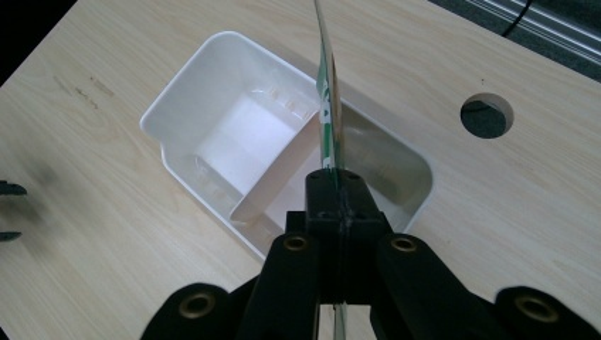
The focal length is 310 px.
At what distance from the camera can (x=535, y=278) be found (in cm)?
27.2

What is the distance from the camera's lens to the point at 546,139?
0.294 m

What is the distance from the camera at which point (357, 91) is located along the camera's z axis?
341 millimetres

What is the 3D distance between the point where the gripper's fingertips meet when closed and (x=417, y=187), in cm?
16.7

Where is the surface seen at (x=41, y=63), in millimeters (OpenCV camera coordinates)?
(-372, -156, 441)

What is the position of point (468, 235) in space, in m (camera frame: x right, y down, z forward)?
(0.160, 0.061, 0.289)

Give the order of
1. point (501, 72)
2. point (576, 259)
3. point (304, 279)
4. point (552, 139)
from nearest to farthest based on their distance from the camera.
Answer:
point (304, 279) < point (576, 259) < point (552, 139) < point (501, 72)

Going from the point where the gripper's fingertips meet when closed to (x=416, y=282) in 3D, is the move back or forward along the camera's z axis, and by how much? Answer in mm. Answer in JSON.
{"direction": "back", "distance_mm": 53}

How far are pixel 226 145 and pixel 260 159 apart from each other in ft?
0.147

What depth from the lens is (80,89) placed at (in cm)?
41.6

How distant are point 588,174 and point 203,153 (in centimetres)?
38.4

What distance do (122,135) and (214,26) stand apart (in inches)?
7.18

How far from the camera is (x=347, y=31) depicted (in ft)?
1.176

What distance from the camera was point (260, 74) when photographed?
0.327 meters

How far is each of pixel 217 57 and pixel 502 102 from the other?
288 mm

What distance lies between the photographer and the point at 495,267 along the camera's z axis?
10.99 inches

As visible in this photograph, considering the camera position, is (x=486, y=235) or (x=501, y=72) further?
(x=501, y=72)

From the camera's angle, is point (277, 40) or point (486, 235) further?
point (277, 40)

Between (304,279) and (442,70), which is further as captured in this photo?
(442,70)

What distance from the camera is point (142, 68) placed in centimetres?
40.3

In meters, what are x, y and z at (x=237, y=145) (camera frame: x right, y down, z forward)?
(-0.070, -0.029, 0.350)

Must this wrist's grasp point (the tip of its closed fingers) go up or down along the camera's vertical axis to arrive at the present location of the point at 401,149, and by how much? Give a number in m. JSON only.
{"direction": "up", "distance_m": 0.025}

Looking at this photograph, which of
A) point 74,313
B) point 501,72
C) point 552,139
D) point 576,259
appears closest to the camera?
point 576,259

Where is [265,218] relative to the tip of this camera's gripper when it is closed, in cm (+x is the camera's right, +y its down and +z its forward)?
(-4.4, 4.2, 20.8)

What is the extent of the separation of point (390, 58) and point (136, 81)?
1.049 ft

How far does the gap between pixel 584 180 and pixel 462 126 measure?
114mm

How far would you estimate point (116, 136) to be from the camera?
1.272ft
